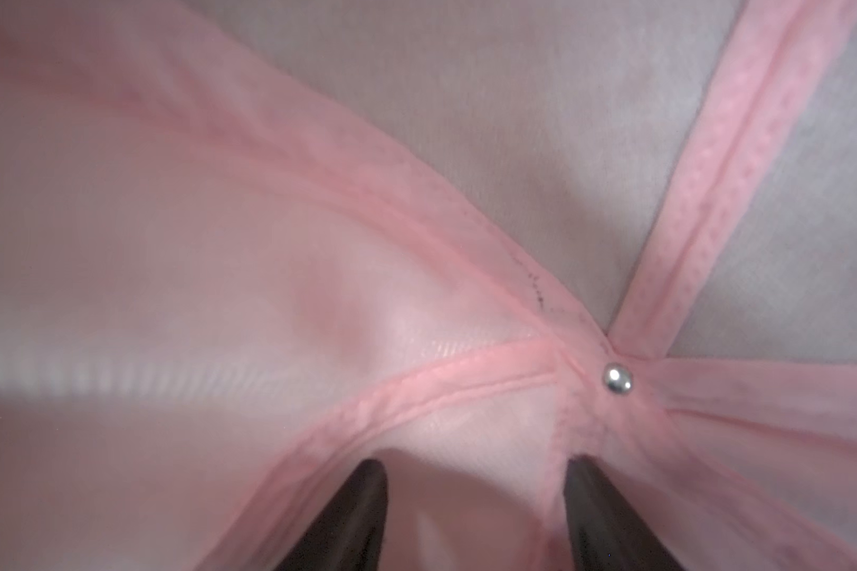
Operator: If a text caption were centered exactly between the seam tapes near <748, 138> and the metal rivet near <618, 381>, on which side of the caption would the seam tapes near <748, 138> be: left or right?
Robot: right
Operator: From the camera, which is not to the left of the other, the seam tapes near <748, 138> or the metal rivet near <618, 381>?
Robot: the seam tapes
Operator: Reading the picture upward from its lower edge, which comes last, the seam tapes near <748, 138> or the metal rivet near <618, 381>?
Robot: the seam tapes
